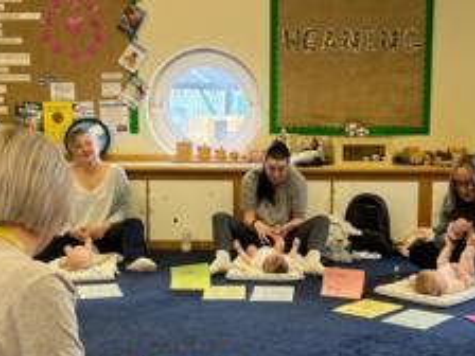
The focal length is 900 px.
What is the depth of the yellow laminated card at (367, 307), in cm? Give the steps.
Opposite edges: (333, 309), (400, 308)
Physical span ≈ 30.4 cm
Span in pixels = √((400 − 333)² + (309 − 308)²) = 67 px
Distance = focal length × physical span / span in pixels = 900 × 30.4 / 67 = 408.4 cm
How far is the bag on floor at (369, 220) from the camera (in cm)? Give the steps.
Opposite edges: (370, 192), (370, 252)
Physical span ≈ 38.2 cm
Span in pixels = 252 − 192 = 60 px
Distance = focal length × physical span / span in pixels = 900 × 38.2 / 60 = 573.0 cm
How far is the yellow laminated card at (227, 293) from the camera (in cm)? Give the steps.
Opposite edges: (202, 293), (246, 292)
Physical span ≈ 21.6 cm
Span in pixels = √((246 − 202)² + (293 − 292)²) = 44 px
Distance = focal length × physical span / span in pixels = 900 × 21.6 / 44 = 441.8 cm
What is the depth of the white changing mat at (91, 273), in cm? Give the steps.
Opposite edges: (49, 262), (119, 260)
Physical span ≈ 37.6 cm
Span in pixels = √((119 − 49)² + (262 − 260)²) = 70 px
Distance = focal length × physical span / span in pixels = 900 × 37.6 / 70 = 483.4 cm
